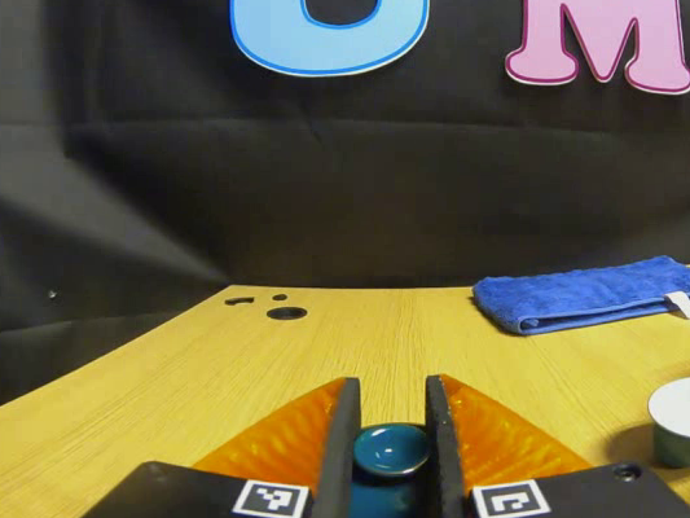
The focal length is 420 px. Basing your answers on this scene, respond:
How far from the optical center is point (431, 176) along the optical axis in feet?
1.91

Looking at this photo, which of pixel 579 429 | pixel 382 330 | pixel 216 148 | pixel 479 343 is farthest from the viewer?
pixel 216 148

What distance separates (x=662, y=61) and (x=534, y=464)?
2.410 ft

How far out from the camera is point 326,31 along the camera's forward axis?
0.49 m

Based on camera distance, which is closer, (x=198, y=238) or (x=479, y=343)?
(x=479, y=343)

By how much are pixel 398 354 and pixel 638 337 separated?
0.880 ft

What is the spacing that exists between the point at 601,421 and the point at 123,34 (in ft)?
2.57

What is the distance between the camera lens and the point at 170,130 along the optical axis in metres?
0.56

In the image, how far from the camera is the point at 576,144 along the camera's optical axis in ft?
1.78

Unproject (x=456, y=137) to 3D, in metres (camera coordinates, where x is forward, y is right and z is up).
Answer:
(0.553, 0.159, 0.195)

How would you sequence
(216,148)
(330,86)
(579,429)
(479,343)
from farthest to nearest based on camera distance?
(216,148)
(330,86)
(479,343)
(579,429)

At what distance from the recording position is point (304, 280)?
2.199 ft

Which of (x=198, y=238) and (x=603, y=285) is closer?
(x=603, y=285)

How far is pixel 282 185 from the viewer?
0.60 metres

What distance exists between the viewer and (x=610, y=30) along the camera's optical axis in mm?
450

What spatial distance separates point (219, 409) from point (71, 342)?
0.40m

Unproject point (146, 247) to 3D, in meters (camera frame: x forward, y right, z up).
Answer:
(0.624, -0.324, 0.009)

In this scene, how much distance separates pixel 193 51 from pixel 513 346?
0.61 m

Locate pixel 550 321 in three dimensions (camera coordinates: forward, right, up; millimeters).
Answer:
(442, 237, -92)

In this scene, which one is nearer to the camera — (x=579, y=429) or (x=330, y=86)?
(x=579, y=429)

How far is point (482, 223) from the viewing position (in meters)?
0.61

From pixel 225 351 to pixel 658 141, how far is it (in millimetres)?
736

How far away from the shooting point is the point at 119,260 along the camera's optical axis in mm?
605
